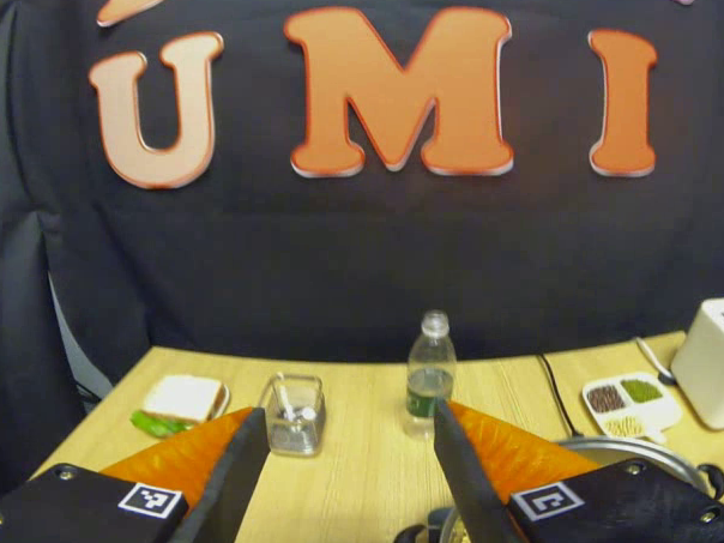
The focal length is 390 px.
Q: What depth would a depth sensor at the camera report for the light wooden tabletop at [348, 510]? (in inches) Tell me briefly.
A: The camera is separated from the light wooden tabletop at [348, 510] by 15.5 inches.
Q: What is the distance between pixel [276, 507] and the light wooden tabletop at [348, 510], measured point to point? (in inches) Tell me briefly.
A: Straight-line distance, pixel [276, 507] to the light wooden tabletop at [348, 510]: 3.6 inches.
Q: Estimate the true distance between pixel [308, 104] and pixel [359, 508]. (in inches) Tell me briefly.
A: The real-world distance between pixel [308, 104] and pixel [359, 508] is approximately 26.1 inches.
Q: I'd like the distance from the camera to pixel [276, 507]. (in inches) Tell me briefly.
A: Pixel [276, 507] sits 15.7 inches from the camera.
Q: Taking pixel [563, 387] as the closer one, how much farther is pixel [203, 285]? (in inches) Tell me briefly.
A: The additional distance from the camera to pixel [203, 285], beyond pixel [563, 387], is 7.5 inches.
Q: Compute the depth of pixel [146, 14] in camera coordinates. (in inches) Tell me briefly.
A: Seen from the camera, pixel [146, 14] lies at a depth of 18.1 inches.
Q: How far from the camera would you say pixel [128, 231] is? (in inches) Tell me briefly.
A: Relative to the camera, pixel [128, 231] sits at a depth of 27.4 inches.
